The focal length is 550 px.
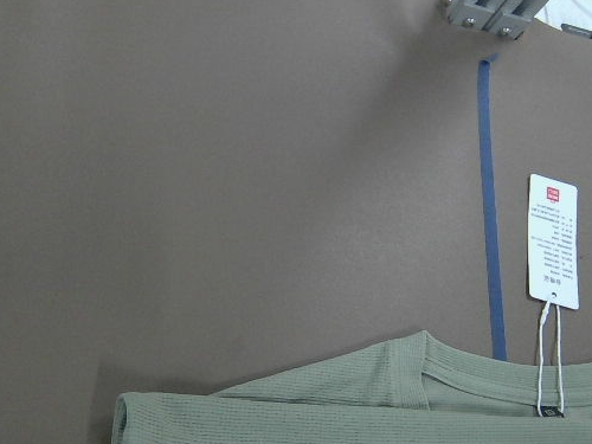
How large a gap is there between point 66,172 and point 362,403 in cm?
22.9

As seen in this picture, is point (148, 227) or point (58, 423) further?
point (148, 227)

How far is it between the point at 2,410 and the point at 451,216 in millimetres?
308

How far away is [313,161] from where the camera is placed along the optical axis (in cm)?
38.5

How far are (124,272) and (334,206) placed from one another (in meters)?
0.145

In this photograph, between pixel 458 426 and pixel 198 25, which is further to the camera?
pixel 198 25

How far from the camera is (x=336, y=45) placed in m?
0.430

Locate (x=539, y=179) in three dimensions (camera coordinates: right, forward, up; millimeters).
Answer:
(185, 432, 32)

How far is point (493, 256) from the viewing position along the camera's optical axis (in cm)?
39.5

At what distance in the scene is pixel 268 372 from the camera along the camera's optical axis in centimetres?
32.1

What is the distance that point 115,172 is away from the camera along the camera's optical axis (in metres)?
0.343

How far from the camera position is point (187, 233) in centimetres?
34.0

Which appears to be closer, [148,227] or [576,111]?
[148,227]

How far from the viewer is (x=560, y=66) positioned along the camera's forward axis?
0.486m

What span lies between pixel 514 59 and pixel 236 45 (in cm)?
23.6

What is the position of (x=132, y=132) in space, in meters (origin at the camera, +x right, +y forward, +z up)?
(-0.107, 0.357, 0.059)

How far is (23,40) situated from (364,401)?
320 mm

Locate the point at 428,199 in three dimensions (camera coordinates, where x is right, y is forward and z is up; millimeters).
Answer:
(94, 399, 16)

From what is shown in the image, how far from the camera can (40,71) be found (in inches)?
14.02

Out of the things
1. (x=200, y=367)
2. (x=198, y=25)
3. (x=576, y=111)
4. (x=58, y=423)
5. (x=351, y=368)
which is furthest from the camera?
(x=576, y=111)

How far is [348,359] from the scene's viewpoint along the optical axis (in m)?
0.334

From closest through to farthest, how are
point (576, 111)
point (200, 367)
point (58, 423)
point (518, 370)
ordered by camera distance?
point (58, 423), point (200, 367), point (518, 370), point (576, 111)

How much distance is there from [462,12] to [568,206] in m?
0.174
